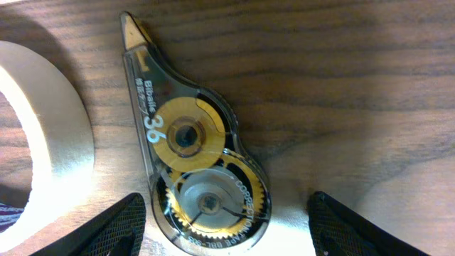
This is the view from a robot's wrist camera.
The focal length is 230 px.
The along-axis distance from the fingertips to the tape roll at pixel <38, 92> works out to 0.8 centimeters.
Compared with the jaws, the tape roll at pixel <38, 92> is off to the left.
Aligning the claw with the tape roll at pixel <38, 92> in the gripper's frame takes 6.8 centimeters left and 4.8 centimeters up.
